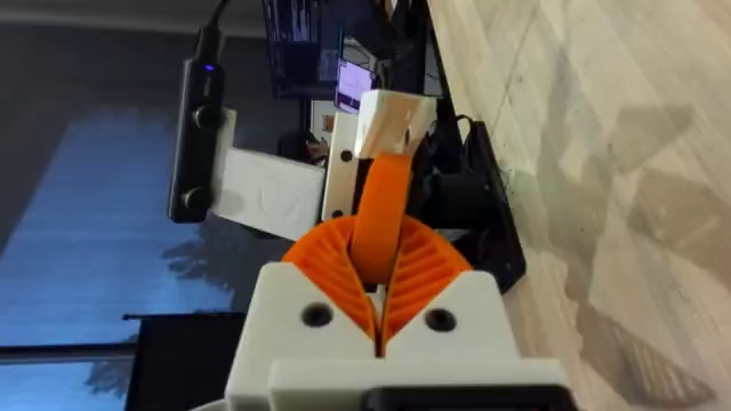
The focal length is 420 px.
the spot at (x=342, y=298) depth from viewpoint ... 0.121 m
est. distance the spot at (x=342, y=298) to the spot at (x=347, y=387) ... 0.037 m
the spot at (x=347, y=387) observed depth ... 0.086 m
